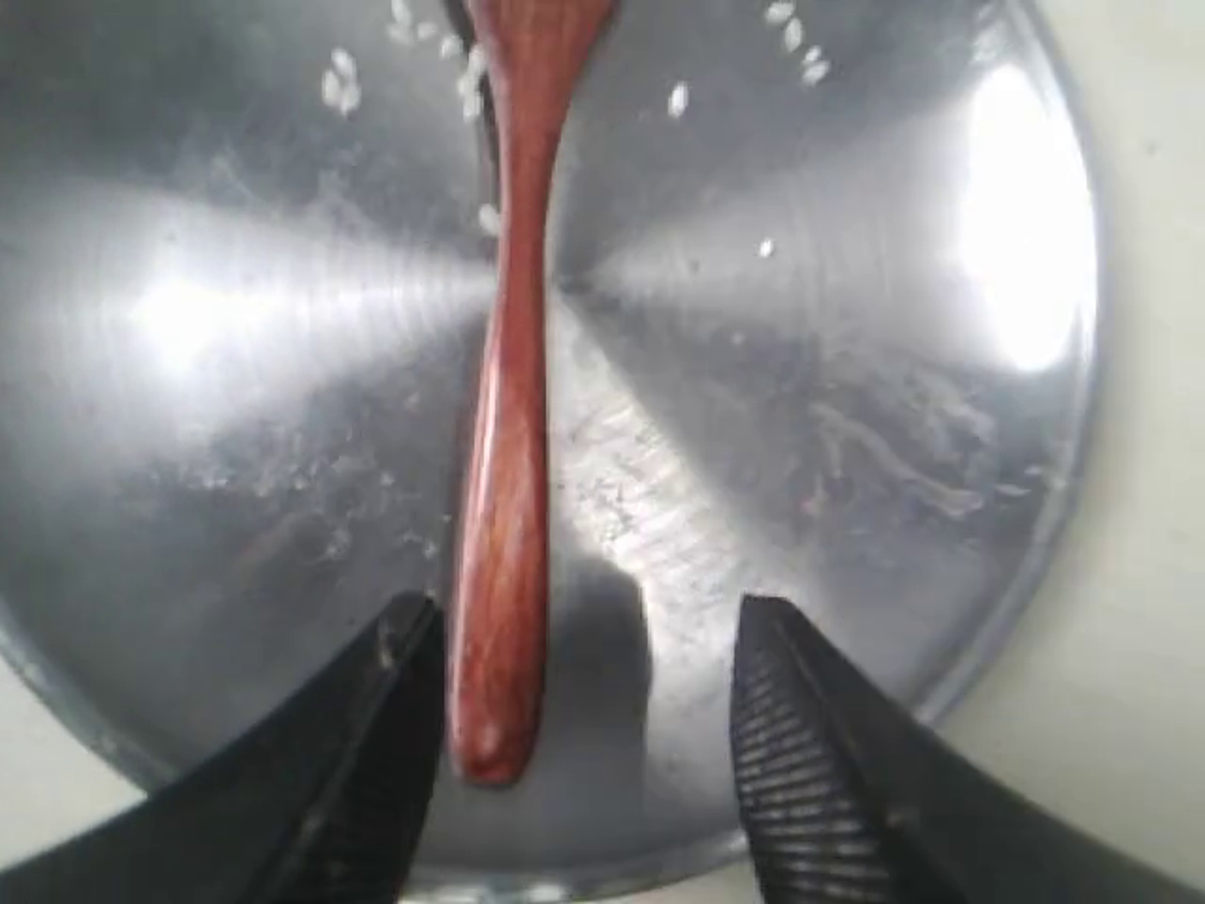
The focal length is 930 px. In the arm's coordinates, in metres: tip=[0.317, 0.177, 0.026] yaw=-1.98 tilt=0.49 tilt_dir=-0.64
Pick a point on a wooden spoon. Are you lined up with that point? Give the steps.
Wooden spoon: pixel (537, 42)
Spot straight below the gripper: (563, 627)
Offset right in the image ≈ -0.008 m
Offset up in the image ≈ 0.100 m
Image right, in the arm's axes = (cos(yaw), sin(yaw)) = (cos(-1.98), sin(-1.98)) = (-0.398, -0.917)
Image up, in the arm's axes = (-sin(yaw), cos(yaw)) = (0.917, -0.398)
Move = offset right × image right + offset up × image up = -0.008 × (-0.398, -0.917) + 0.100 × (0.917, -0.398) = (0.095, -0.032) m
Goal = tip + move = (0.317, 0.177) + (0.095, -0.032) = (0.412, 0.145) m
Distance to move = √(0.095² + (-0.032)²) = 0.100 m
Lined up (within 0.02 m)? 0.100 ≥ 0.02, so no
